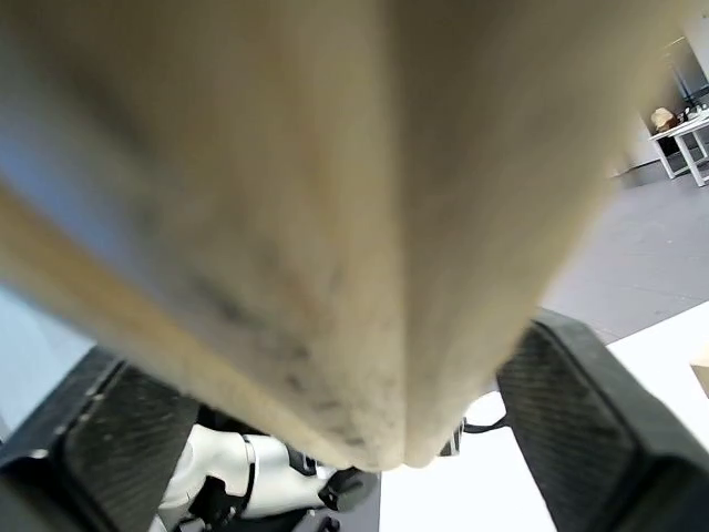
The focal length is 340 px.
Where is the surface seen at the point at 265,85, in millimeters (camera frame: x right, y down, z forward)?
(-18, -43, 71)

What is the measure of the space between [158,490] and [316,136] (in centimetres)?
8.2

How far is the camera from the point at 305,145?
2.83 inches

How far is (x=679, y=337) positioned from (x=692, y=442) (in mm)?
707

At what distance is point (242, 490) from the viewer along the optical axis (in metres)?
0.31

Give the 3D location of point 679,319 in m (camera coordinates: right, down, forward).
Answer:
(0.579, 0.056, 0.587)

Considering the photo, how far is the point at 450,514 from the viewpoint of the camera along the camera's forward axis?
1.482 feet

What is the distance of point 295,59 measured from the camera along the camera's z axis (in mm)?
69

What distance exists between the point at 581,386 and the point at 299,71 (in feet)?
0.26

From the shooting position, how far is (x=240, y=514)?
1.028ft

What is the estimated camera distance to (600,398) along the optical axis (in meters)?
0.05

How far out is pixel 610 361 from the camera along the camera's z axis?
65 millimetres

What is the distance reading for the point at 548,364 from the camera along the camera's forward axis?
0.06 meters

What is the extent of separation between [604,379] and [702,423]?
51.8 cm

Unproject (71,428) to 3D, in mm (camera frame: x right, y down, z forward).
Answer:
(-43, 22, 52)

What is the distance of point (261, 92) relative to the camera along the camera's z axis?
0.07 meters
